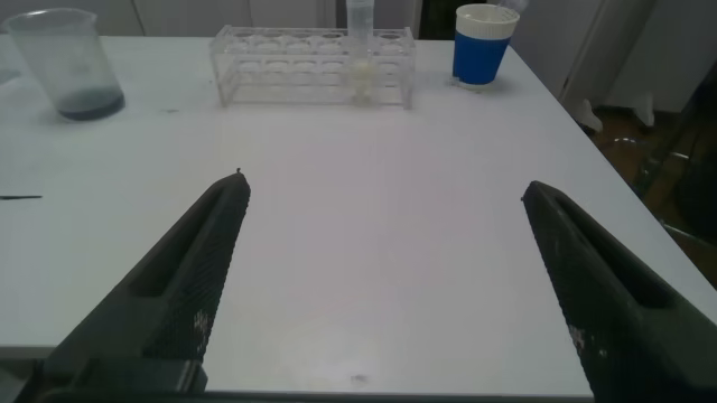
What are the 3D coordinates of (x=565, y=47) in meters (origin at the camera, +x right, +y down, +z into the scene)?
(0.826, -0.623, 1.421)

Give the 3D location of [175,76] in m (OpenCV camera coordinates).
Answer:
(-0.257, -0.183, 0.514)

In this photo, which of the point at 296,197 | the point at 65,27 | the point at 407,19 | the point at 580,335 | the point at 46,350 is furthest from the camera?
the point at 407,19

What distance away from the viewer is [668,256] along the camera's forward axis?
0.933 feet

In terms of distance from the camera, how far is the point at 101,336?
0.068 metres

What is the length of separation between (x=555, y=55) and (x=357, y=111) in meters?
1.376

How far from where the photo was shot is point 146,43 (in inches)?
23.81

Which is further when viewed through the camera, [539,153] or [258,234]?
[539,153]

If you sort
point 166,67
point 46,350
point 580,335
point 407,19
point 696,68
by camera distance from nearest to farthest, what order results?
1. point 580,335
2. point 46,350
3. point 166,67
4. point 407,19
5. point 696,68

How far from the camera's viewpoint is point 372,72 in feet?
1.420

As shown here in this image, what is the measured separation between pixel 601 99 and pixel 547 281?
1.914 meters

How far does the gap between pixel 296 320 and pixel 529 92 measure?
43.6 cm

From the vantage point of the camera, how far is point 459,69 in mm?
488

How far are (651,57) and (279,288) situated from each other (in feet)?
6.794

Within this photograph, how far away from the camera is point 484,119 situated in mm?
437

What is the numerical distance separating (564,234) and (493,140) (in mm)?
331

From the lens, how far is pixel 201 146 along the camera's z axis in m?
0.390

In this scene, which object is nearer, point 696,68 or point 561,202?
point 561,202

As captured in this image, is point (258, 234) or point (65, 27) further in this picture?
point (65, 27)

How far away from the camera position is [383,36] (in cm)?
47.7

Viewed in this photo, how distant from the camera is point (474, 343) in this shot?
0.231 metres

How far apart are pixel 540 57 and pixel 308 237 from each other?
1.565 metres

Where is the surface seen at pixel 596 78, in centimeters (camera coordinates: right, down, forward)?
(106.9, -56.2, 159.8)
